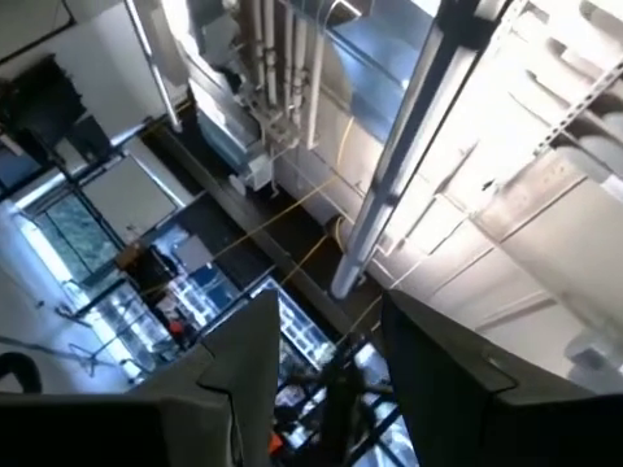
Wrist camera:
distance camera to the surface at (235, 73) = 4370 mm
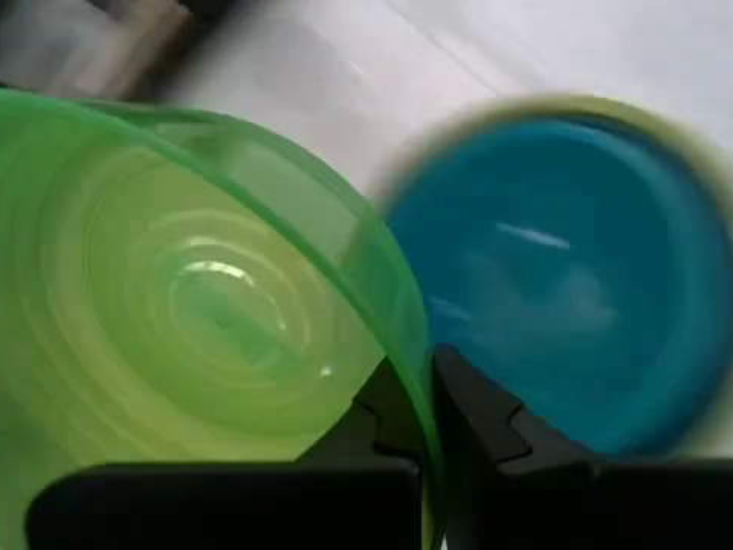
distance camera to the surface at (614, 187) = 223 mm
